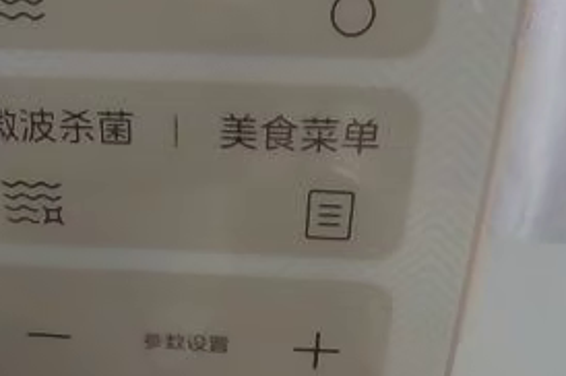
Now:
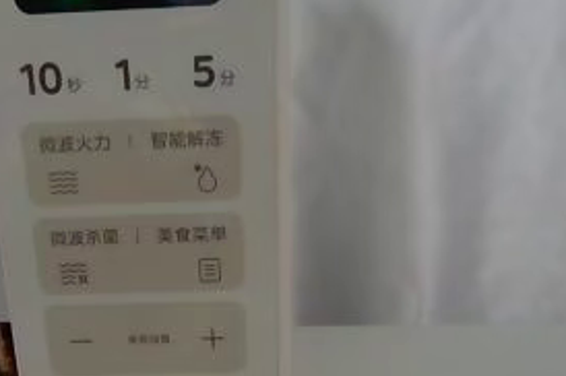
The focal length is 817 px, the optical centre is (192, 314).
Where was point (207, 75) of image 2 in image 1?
out of view
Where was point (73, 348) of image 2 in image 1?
[32, 346]
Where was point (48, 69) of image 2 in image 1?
out of view
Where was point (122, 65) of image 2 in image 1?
out of view
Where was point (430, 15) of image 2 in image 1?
out of view
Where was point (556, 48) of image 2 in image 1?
out of view
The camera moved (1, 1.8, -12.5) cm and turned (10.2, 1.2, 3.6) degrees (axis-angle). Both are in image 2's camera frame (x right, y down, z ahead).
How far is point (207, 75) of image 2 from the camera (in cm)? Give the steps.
Match in image 1: out of view, so can't triangulate
Depth ≈ 21.1 cm
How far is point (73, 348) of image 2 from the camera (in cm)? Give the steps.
Match in image 1: (32, 346)
Lens distortion: small
With the camera's turn undone = (32, 346) rotated by (-10.2, -1.2, -3.6) degrees = (17, 506)
Disparity in y = 506 - 348 = 158 px
Pixels from centre = 506 - 314 = 192 px
Depth = (focal length * move down - pixels from centre * move ahead) / disparity = (817 * 1.8 - 192 * (-12.5)) / 158 = (1470.6 - (-2400)) / 158 = 3870.6 / 158 = 24.5 cm
